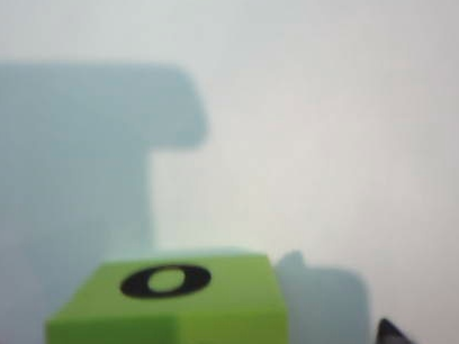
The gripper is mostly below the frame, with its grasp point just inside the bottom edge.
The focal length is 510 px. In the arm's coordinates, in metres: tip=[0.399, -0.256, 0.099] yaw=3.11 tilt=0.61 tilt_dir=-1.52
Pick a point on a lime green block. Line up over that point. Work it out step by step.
Lime green block: at (218, 306)
Spot straight below the gripper: (179, 322)
Offset right in the image ≈ 0.008 m
Offset up in the image ≈ 0.003 m
Image right, in the arm's axes = (cos(yaw), sin(yaw)) = (cos(3.11), sin(3.11)) = (-1.000, 0.032)
Image up, in the arm's axes = (-sin(yaw), cos(yaw)) = (-0.032, -1.000)
Move = offset right * image right + offset up * image up = 0.008 * (-1.000, 0.032) + 0.003 * (-0.032, -1.000) = (-0.008, -0.003) m
Goal = tip + move = (0.399, -0.256) + (-0.008, -0.003) = (0.391, -0.259) m
Distance to move = sqrt((-0.008)^2 + (-0.003)^2) = 0.009 m
Lined up already (within 0.02 m)? 0.009 < 0.02, so yes
